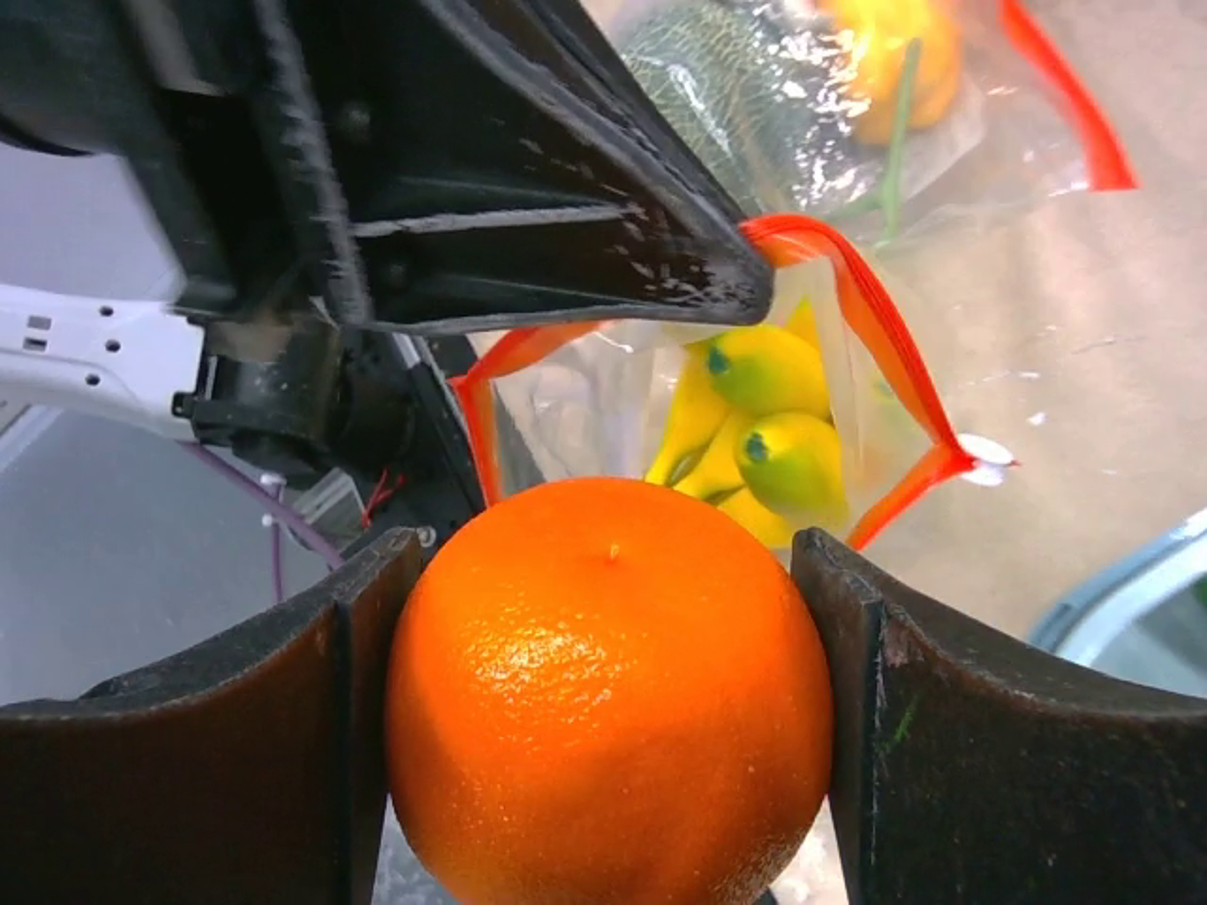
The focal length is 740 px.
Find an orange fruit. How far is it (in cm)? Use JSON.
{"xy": [610, 707], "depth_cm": 9.7}
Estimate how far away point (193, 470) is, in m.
0.578
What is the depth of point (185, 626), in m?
0.547
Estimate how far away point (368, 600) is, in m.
0.109
